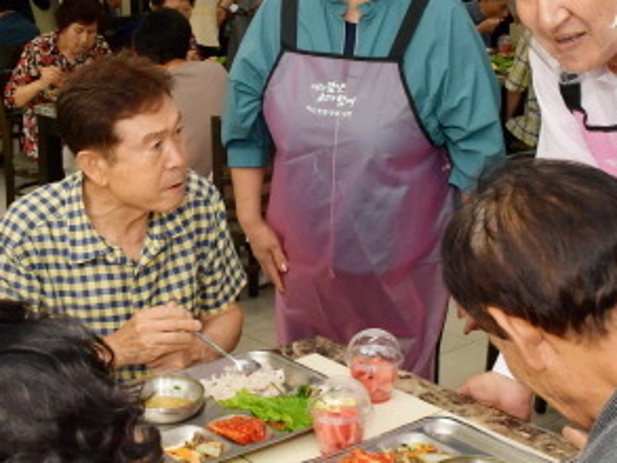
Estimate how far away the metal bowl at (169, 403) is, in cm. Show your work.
Edge pixels: (142, 399), (205, 399)
Real size ~ 11.6 cm
Size in pixels = 205 - 142 = 63 px
Focal length ~ 1050 px
Depth = focal length * real size / size in pixels = 1050 * 11.6 / 63 = 193.3 cm
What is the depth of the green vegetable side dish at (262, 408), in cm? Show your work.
Edge pixels: (222, 404), (311, 399)
Real size ~ 15.9 cm
Size in pixels = sqrt((311 - 222)**2 + (404 - 399)**2) = 89 px
Depth = focal length * real size / size in pixels = 1050 * 15.9 / 89 = 187.6 cm
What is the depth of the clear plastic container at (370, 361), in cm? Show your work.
Edge pixels: (374, 328), (375, 404)
Real size ~ 14.1 cm
Size in pixels = sqrt((375 - 374)**2 + (404 - 328)**2) = 76 px
Depth = focal length * real size / size in pixels = 1050 * 14.1 / 76 = 194.8 cm
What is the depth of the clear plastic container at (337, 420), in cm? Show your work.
Edge pixels: (340, 376), (340, 452)
Real size ~ 12.7 cm
Size in pixels = 452 - 376 = 76 px
Depth = focal length * real size / size in pixels = 1050 * 12.7 / 76 = 175.5 cm
